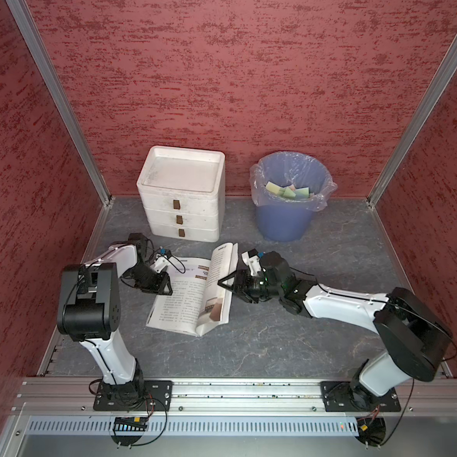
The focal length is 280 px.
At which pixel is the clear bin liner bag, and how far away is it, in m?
(279, 169), 1.006 m
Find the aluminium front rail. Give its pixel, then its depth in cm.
(190, 397), 76.8 cm
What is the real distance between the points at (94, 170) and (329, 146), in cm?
93.0
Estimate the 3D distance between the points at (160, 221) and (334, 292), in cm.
64.9
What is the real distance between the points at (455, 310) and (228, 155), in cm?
89.2
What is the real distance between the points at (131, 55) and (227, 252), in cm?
65.5
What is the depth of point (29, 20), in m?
0.74
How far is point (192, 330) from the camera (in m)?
0.85
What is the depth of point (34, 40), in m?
0.78
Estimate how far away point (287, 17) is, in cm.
74.7
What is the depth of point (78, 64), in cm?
84.4
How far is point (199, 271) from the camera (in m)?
0.97
